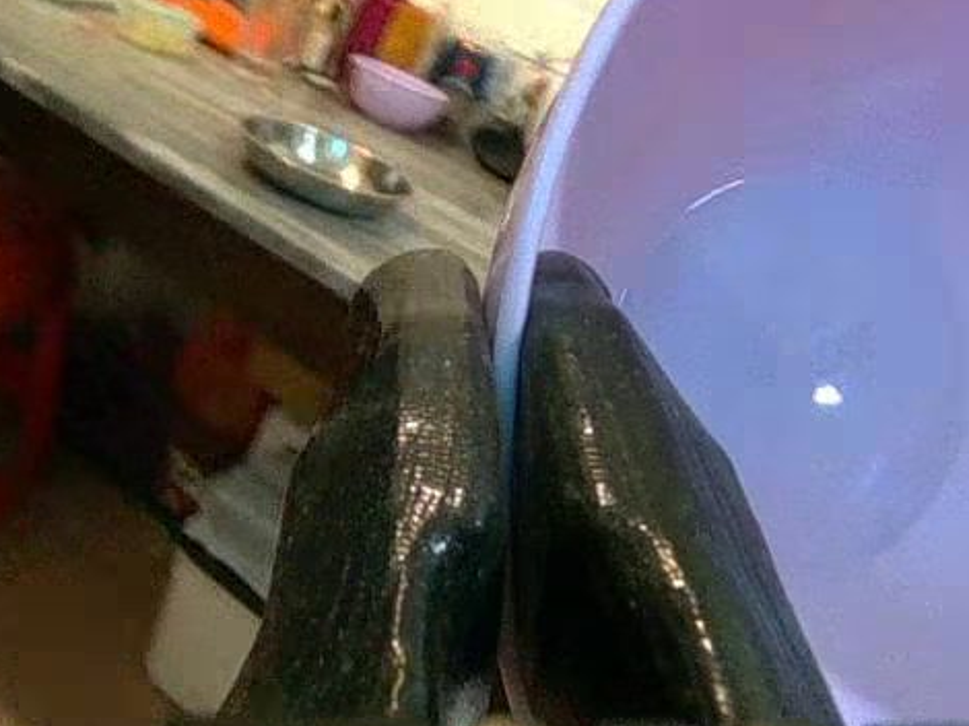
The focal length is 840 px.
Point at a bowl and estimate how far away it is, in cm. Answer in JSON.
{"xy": [394, 97], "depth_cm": 106.5}
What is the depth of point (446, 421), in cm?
6.3
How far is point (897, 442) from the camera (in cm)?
13.6
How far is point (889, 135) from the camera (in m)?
0.13
